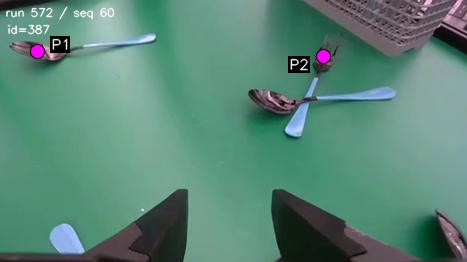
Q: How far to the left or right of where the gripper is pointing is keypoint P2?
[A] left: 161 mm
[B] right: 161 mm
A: B
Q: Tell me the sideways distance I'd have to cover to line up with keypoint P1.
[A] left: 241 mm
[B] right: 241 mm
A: A
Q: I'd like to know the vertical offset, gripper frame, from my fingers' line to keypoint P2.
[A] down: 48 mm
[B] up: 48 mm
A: B
